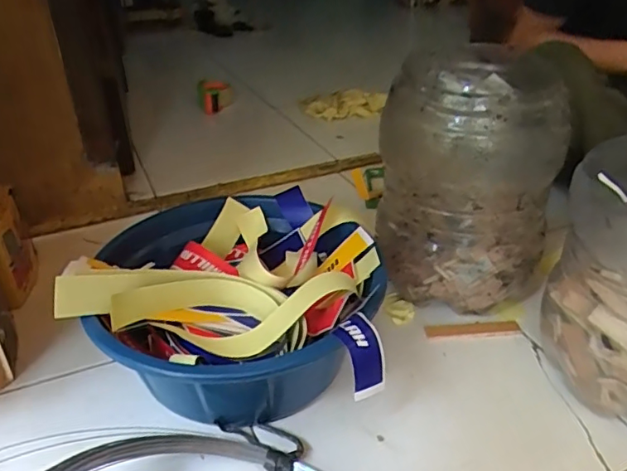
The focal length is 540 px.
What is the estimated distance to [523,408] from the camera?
2.142 feet

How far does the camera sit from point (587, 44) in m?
0.910

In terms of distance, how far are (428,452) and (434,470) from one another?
2.3cm

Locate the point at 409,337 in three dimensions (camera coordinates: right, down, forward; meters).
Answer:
(0.135, 0.143, 0.764)

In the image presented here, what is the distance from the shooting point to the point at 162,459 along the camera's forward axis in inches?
22.28

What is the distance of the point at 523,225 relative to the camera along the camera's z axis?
71.2 centimetres

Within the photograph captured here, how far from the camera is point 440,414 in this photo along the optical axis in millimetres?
653

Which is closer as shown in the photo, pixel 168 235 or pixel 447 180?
pixel 447 180

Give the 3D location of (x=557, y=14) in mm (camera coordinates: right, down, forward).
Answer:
(445, -404, 992)

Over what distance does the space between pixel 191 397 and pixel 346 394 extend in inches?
7.33

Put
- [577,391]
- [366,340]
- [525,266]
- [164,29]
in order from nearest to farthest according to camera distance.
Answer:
[366,340] → [577,391] → [525,266] → [164,29]

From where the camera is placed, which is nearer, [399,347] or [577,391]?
[577,391]

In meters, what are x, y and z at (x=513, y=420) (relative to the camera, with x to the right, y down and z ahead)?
(0.236, 0.218, 0.637)

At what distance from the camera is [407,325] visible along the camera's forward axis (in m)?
0.784

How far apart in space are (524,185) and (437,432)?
31.7cm

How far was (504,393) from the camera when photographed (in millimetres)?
672

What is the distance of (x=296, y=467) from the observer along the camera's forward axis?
1.896ft

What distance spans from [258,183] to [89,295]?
60.8 cm

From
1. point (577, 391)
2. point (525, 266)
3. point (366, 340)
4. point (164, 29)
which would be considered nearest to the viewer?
point (366, 340)

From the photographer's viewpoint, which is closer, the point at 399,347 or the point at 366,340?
the point at 366,340

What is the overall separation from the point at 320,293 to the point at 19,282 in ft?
1.565

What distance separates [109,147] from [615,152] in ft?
2.552

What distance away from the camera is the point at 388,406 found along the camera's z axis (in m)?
0.656
